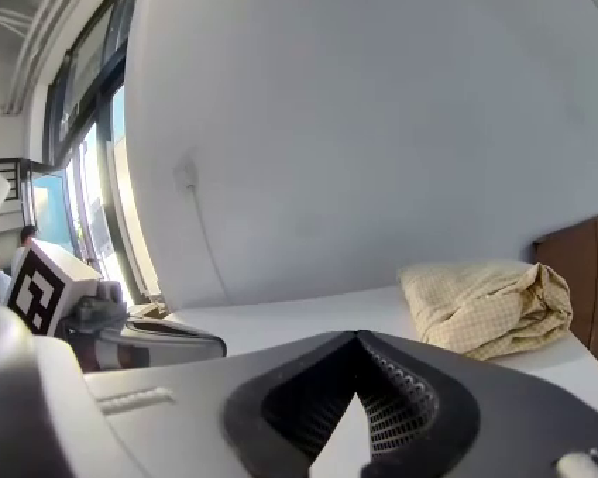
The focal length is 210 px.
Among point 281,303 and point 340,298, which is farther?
point 281,303

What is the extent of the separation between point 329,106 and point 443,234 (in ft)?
1.651

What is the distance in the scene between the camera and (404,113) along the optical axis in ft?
1.589

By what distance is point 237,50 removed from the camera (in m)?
0.627

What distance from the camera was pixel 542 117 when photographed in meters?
0.314

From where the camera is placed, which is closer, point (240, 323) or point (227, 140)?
point (240, 323)

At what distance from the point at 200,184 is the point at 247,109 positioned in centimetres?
31.2

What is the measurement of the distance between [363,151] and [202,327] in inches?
27.49

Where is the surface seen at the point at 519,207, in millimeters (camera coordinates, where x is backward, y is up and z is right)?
(-403, 89, 630)

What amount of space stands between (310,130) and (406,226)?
39.7 centimetres

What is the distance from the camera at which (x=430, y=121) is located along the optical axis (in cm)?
46.2

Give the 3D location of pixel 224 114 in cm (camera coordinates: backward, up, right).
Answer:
(-68.8, 42.0, -27.4)

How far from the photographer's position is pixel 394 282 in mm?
583

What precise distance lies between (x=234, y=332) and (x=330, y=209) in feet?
1.368

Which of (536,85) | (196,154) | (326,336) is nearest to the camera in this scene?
(326,336)

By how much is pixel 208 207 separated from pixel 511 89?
1082 millimetres

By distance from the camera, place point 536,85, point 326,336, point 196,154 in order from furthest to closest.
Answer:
point 196,154
point 536,85
point 326,336

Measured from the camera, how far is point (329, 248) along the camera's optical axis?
63.6 cm

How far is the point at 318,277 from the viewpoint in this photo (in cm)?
66.8

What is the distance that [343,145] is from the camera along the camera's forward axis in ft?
1.848

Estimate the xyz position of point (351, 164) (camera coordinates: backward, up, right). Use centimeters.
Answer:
(-56.5, 21.2, 14.2)

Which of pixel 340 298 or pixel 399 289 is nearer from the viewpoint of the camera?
pixel 399 289

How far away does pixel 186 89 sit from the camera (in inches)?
28.93
